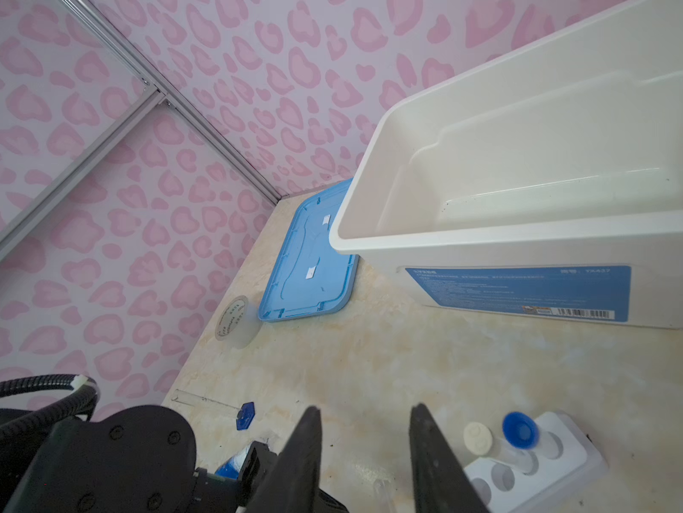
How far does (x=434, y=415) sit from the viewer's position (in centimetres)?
31.8

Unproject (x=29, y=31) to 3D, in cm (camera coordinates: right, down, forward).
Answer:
(-62.2, -42.2, 62.6)

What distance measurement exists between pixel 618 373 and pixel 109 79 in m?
1.04

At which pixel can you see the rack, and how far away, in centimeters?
(545, 458), 20.6 centimeters

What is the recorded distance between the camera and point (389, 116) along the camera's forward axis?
1.290 ft

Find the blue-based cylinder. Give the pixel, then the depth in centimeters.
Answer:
[245, 415], 49.8 centimeters

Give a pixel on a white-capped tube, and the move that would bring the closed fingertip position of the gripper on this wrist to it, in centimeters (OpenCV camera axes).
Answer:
(478, 437), offset (6.7, 3.9, 5.3)

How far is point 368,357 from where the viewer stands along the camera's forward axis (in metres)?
0.41

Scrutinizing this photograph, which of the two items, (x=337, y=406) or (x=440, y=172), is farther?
(x=440, y=172)

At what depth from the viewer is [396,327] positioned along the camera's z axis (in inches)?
16.20

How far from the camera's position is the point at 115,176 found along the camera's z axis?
0.72 m

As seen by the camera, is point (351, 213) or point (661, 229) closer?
point (661, 229)

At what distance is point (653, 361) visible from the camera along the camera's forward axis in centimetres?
22.8

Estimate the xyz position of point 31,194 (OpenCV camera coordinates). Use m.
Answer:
(-0.626, -0.119, 0.632)

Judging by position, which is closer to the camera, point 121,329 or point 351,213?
point 351,213

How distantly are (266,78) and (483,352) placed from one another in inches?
25.43

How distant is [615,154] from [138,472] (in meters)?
0.49

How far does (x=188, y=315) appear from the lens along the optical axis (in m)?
0.83

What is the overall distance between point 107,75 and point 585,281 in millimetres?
977

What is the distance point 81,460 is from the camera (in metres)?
0.14
